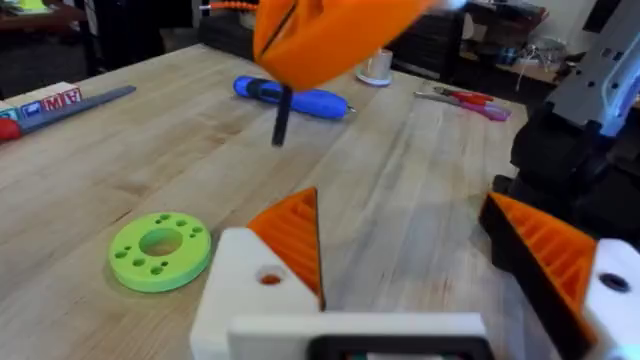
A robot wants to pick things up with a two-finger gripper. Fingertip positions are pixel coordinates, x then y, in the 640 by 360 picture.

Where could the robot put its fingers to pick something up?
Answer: [[106, 252], [159, 254]]

